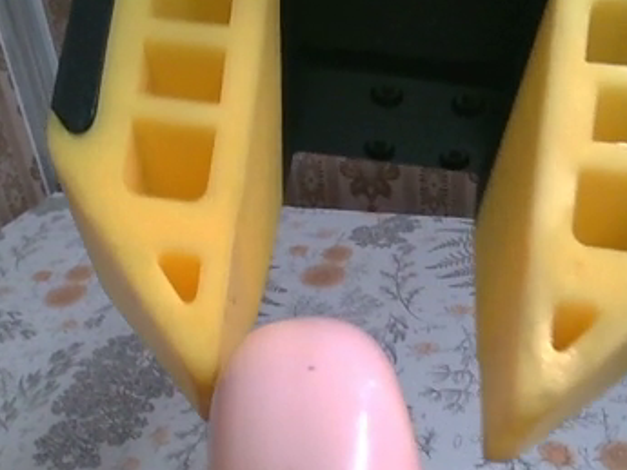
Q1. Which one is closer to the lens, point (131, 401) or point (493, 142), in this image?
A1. point (493, 142)

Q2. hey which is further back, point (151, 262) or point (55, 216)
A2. point (55, 216)

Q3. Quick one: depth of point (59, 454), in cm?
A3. 46.0

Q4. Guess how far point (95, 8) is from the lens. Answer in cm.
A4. 9.3

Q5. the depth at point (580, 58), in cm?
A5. 8.9

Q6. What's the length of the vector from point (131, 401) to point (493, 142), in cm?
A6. 42.0

